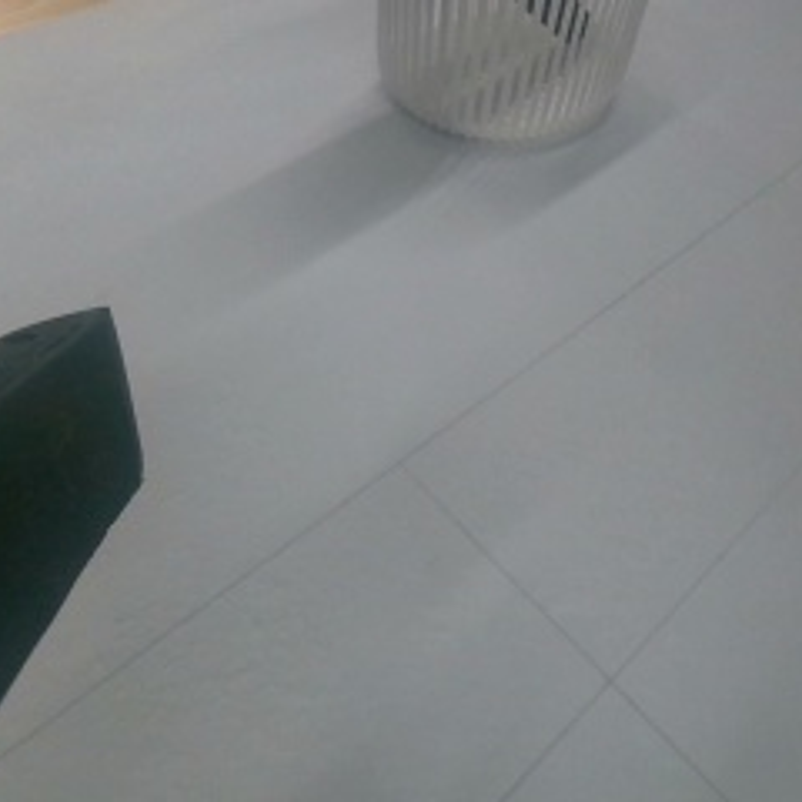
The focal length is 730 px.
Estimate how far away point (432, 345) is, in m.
0.27
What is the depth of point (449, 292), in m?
0.28
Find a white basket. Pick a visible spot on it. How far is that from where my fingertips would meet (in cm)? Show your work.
Where the fingertips would meet: at (479, 369), depth ~ 10.8 cm
White basket: at (502, 68), depth ~ 30.1 cm
Ahead = object depth - fingertip depth = 30.1 - 10.8 = 19.3 cm
Right of the fingertips ~ 1.8 cm
Down from the fingertips ~ -13.4 cm
Straight-line distance = sqrt(ahead**2 + right**2 + down**2) = sqrt(19.3**2 + 1.8**2 + (-13.4)**2) = 23.6 cm
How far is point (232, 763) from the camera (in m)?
0.19
